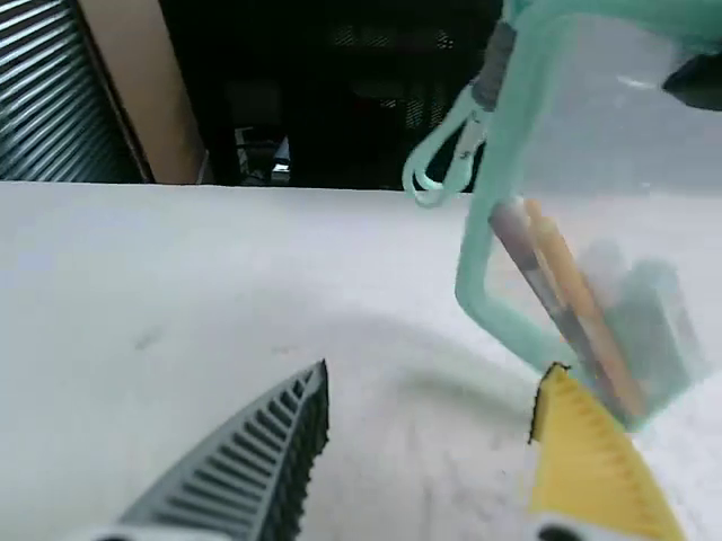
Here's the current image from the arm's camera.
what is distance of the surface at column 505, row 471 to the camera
282 mm
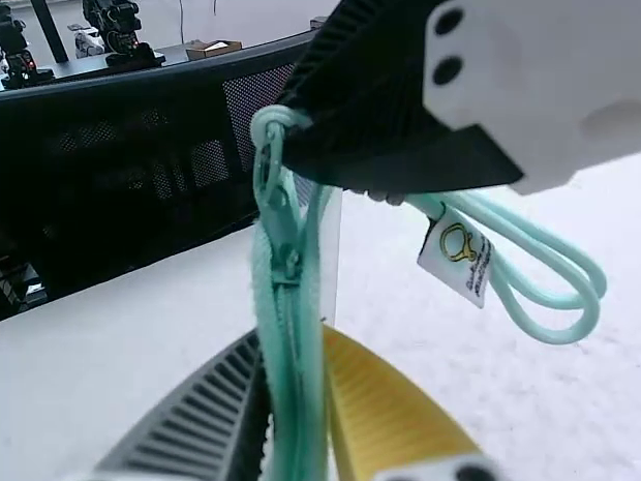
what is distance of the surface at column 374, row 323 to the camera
388 mm
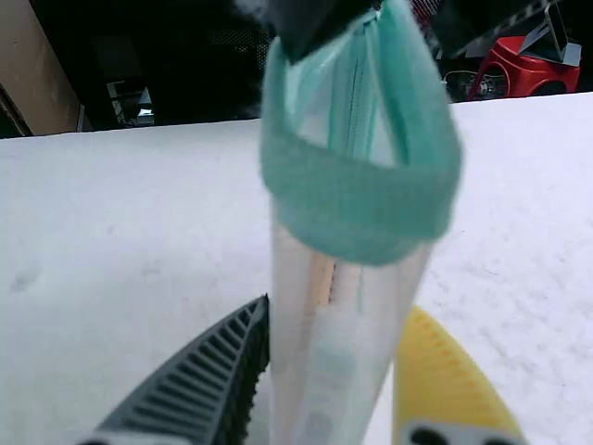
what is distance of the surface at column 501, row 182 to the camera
412 mm
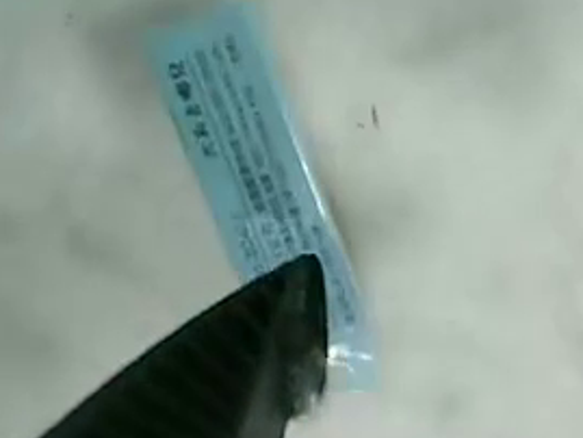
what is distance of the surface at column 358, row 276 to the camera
173 mm
